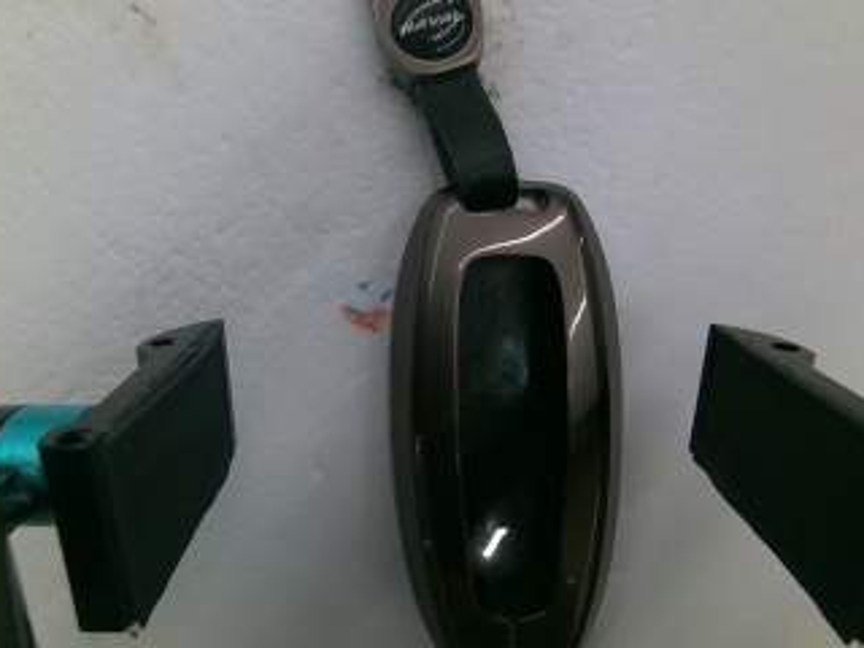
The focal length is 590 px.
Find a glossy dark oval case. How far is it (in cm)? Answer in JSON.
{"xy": [506, 341], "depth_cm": 10.4}
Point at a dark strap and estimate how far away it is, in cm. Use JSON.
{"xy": [471, 139], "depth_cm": 11.0}
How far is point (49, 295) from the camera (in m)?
0.121
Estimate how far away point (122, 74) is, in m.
0.122
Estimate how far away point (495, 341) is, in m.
0.104
